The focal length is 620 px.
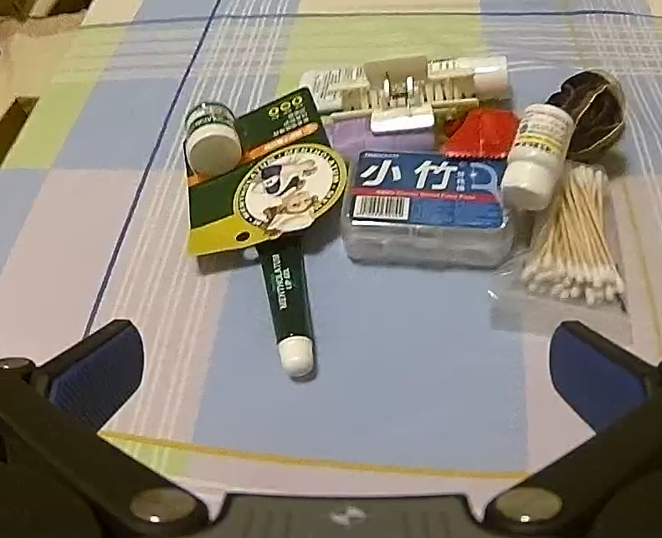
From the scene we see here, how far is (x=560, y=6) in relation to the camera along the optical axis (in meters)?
0.450

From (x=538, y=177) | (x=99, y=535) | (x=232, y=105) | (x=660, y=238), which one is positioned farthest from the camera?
(x=232, y=105)

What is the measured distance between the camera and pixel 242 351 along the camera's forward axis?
1.020 ft

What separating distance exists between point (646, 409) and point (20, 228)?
15.30 inches

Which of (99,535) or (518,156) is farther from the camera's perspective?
(518,156)

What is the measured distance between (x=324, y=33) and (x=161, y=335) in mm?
271

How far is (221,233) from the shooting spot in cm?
34.0

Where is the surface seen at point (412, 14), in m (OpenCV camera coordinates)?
(0.064, -0.199, 0.460)

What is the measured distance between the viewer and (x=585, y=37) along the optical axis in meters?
0.424

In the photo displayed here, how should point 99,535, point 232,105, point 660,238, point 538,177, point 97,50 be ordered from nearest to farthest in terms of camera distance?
point 99,535 → point 538,177 → point 660,238 → point 232,105 → point 97,50

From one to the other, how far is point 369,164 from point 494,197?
0.069 metres

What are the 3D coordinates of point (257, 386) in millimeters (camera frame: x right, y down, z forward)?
(-36, 58, 299)

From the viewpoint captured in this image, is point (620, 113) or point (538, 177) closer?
point (538, 177)

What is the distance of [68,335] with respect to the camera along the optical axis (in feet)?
1.067

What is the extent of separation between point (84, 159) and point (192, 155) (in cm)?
10.2

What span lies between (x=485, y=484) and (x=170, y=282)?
0.196 metres

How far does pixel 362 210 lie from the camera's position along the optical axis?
0.313 meters

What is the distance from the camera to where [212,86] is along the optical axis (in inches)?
17.19

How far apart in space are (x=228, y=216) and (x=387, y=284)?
0.097 meters

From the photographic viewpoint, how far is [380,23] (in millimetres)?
459

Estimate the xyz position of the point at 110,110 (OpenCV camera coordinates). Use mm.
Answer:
(-165, -114, 433)

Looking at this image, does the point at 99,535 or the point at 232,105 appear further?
the point at 232,105

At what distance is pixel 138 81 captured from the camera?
449mm
